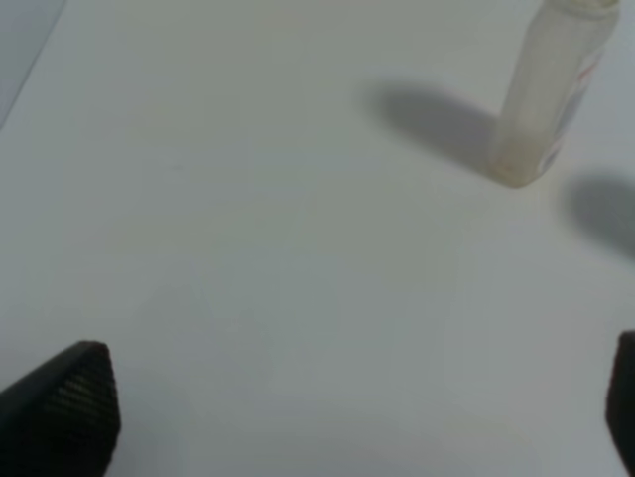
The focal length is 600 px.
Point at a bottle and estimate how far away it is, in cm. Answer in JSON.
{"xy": [570, 32], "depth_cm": 35.9}
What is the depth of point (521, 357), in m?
0.381
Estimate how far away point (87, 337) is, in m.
0.385
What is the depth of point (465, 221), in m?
0.442
